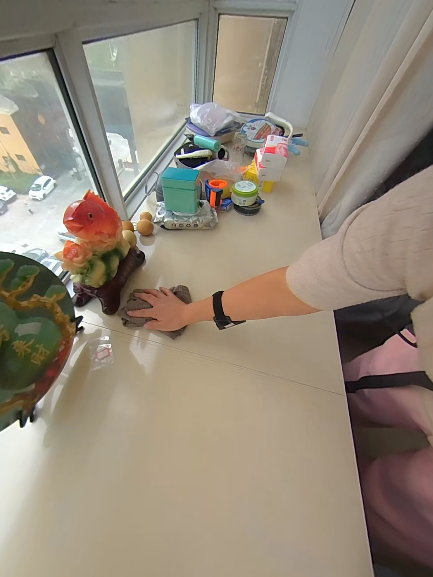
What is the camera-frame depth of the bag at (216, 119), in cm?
115.8
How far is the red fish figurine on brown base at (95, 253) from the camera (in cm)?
52.9
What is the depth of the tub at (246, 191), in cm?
80.7
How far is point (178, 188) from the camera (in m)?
0.69
